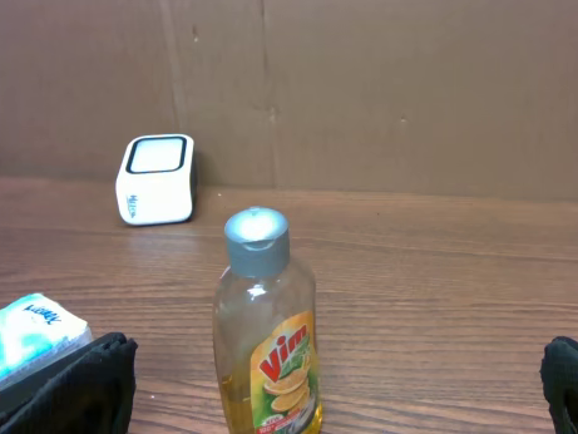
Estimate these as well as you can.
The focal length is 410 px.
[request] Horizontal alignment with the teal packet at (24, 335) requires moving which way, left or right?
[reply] For the teal packet at (24, 335), it's left.
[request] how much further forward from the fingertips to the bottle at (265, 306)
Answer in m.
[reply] I'd say 0.09 meters.
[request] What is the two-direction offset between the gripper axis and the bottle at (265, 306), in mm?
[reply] To line the gripper up with the bottle at (265, 306) in its own frame, it should move 42 millimeters to the left and 60 millimeters down.
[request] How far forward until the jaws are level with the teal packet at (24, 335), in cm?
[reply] Roughly 8 centimeters ahead of the tips.
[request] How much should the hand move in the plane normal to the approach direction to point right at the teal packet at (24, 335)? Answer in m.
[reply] You'd move 0.16 meters to the left and 0.07 meters down.
